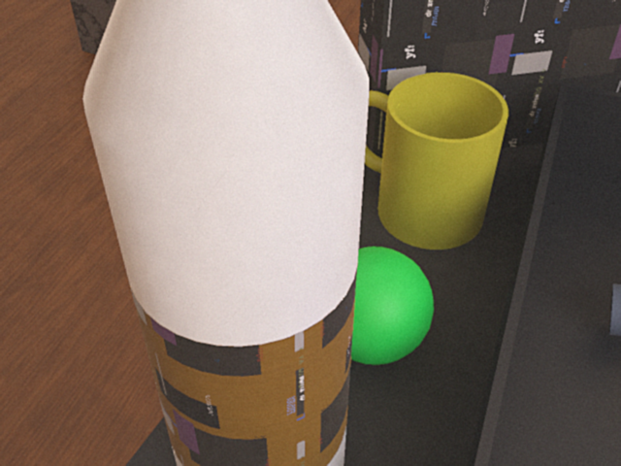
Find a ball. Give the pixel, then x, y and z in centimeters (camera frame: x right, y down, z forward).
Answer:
[389,306], at (4.2, 3.9, 39.1)

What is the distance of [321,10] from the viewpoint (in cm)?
20.7

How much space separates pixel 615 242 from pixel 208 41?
39.4 cm

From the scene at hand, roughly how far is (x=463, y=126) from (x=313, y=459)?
0.270 meters

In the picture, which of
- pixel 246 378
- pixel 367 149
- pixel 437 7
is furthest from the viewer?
pixel 367 149

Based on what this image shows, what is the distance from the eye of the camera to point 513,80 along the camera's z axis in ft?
1.747

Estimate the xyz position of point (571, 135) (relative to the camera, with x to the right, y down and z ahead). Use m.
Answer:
(0.187, -0.070, 0.530)

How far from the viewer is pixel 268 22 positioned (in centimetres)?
19.2

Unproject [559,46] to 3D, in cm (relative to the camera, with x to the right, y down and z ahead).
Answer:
(17.5, -13.1, 52.0)

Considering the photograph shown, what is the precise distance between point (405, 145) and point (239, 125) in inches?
10.62

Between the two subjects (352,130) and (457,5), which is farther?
(457,5)

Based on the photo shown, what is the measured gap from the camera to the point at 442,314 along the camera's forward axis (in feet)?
1.516

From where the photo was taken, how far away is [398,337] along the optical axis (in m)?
0.396

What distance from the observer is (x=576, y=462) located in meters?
0.388

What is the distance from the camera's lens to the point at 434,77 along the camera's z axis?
0.488 m

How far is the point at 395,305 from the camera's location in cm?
39.2

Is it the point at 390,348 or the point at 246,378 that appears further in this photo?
the point at 390,348

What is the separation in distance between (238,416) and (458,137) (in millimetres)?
299
